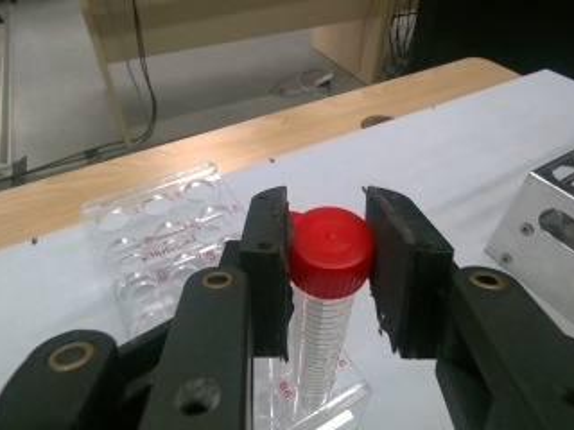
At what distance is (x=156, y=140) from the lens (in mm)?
1537

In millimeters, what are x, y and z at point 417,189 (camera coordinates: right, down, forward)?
(110, -22, 328)

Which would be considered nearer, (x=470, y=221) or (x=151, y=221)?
(x=151, y=221)

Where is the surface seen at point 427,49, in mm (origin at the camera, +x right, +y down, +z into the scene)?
(501, -591, 1377)

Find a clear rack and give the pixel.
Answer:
(153, 223)

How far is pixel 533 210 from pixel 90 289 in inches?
11.22

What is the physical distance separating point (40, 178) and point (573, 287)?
156.9cm

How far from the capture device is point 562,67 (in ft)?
3.25

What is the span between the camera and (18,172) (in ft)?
4.61

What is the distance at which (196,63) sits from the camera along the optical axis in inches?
81.80

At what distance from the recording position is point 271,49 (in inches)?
87.38

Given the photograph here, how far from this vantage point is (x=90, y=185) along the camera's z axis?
35.8 cm

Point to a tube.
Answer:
(320, 344)

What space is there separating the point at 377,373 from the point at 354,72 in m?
1.95

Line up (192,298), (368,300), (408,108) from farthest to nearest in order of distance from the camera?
(408,108)
(368,300)
(192,298)

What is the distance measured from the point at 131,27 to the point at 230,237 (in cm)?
127.5

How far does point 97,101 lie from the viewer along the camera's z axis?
178.6 cm

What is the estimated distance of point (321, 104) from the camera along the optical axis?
0.47m
